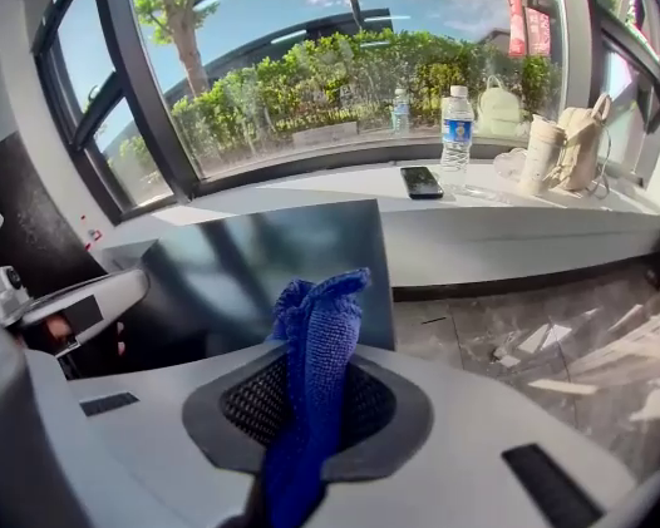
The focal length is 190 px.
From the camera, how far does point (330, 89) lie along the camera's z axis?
0.48 m

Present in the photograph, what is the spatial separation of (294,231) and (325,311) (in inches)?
6.34

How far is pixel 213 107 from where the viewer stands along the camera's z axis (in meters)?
0.51

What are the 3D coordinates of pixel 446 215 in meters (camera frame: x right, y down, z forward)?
(0.252, -0.101, 0.373)

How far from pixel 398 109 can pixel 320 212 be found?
0.58m

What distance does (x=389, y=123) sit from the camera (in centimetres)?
55.5

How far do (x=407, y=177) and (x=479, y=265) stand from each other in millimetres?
326

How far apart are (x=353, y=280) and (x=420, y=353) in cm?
59.3

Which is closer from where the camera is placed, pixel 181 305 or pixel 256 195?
pixel 181 305

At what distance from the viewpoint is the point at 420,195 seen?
0.39m

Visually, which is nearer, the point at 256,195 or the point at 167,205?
the point at 256,195

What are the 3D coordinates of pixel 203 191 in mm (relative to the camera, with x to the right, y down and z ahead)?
(-570, -325, 713)

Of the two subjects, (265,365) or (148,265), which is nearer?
(265,365)

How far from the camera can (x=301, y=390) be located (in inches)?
3.29

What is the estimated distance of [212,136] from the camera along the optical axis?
60.3 cm

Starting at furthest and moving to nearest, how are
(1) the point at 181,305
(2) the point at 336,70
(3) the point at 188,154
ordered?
(3) the point at 188,154
(2) the point at 336,70
(1) the point at 181,305

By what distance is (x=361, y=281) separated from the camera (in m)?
0.09

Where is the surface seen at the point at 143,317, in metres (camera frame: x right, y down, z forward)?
(-0.224, 0.072, 0.167)

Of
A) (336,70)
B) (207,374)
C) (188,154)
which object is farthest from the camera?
(188,154)

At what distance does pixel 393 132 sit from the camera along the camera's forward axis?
22.57 inches

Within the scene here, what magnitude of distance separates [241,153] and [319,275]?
0.77 meters

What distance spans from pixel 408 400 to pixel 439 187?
0.47 meters

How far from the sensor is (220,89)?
465mm
